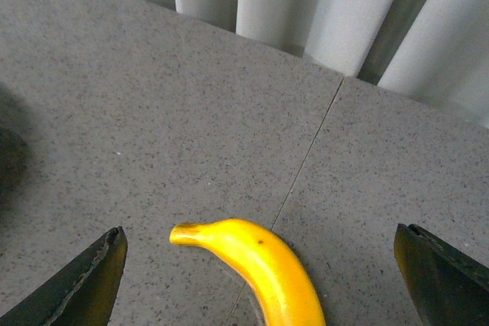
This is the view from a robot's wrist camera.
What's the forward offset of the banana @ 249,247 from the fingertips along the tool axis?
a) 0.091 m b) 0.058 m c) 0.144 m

a) 0.091 m

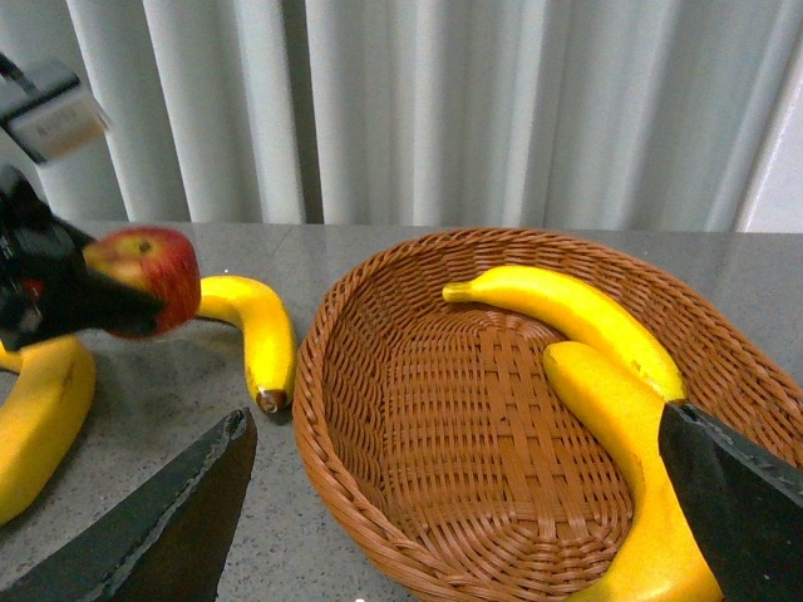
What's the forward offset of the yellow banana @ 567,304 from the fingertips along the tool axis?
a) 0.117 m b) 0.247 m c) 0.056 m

b) 0.247 m

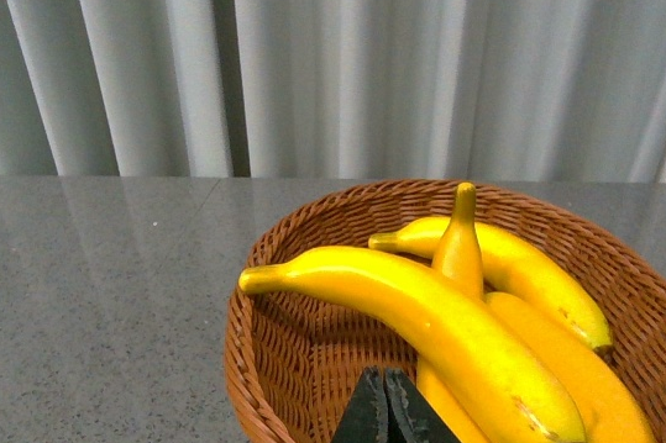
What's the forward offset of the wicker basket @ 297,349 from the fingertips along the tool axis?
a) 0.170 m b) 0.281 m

a) 0.170 m

